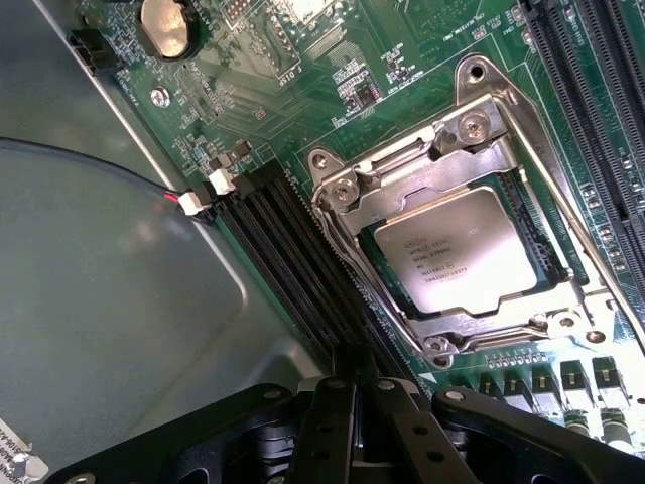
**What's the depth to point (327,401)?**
3.9 in or so.

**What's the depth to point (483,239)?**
4.9 in or so.

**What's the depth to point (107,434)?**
4.8 in or so.

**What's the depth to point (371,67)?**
4.7 in or so.

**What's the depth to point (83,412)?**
4.7 in or so.

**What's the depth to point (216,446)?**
3.4 in or so.

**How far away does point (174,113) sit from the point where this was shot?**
It's about 6.2 in away.

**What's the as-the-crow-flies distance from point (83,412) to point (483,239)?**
roughly 5.3 in

